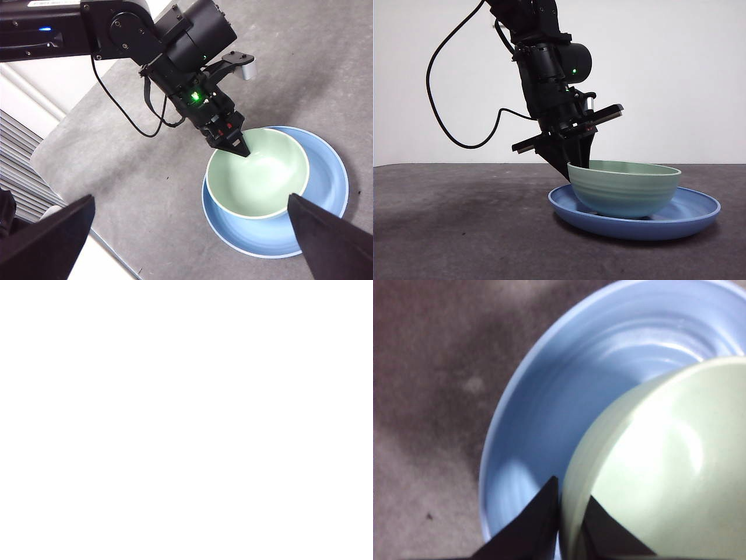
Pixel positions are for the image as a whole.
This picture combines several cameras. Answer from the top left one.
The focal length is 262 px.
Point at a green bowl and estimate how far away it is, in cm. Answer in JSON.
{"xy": [256, 169], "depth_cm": 38.9}
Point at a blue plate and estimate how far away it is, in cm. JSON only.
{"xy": [326, 201], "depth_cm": 34.3}
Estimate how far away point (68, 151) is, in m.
0.68
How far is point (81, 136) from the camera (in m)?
0.69
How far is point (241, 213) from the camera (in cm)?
35.0
